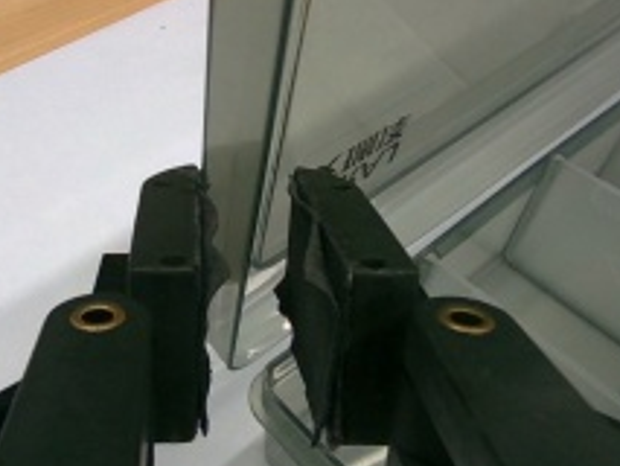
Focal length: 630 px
Of the pair point x=248, y=458 and point x=7, y=205, the one farther out is point x=7, y=205.
The distance between the camera and point x=112, y=202 comes out to 0.202 metres.
Looking at point x=45, y=135 and point x=609, y=350, the camera sits closer to point x=609, y=350.
